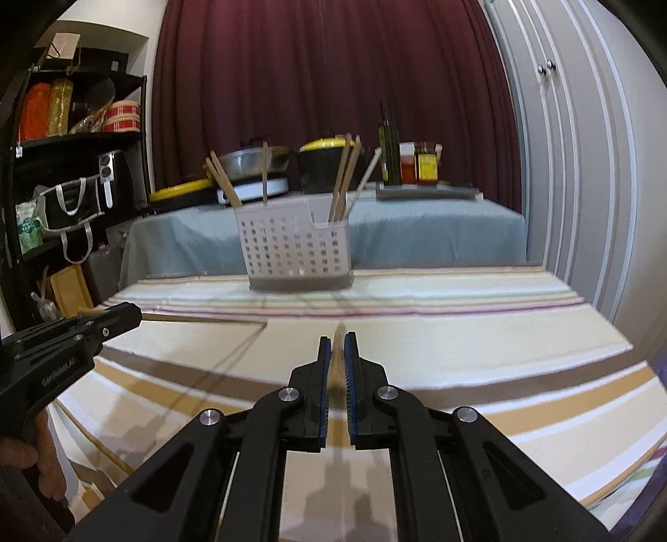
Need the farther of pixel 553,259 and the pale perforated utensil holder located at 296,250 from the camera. pixel 553,259
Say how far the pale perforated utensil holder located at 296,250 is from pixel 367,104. roughly 89.4 cm
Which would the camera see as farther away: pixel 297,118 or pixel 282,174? pixel 297,118
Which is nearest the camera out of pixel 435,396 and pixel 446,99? pixel 435,396
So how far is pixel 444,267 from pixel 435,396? roughly 32.4 cm
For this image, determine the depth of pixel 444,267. roughly 46.1 cm
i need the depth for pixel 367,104 roughly 90.2 cm
